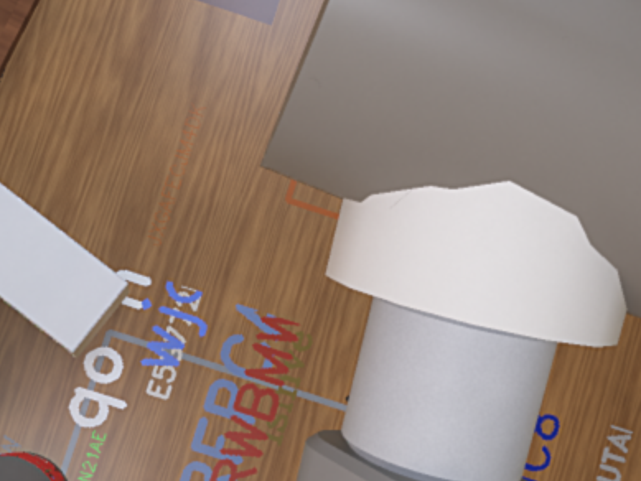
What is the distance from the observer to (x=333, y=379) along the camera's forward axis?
0.612 metres

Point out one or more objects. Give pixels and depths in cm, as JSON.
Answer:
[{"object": "box", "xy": [18, 256], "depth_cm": 55.3}]

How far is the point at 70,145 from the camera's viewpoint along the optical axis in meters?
0.610

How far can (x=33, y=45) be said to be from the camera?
61.6cm

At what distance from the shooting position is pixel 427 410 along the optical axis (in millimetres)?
306

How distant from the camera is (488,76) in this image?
272mm

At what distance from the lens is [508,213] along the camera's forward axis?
0.286m

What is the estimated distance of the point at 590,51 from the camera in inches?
10.65
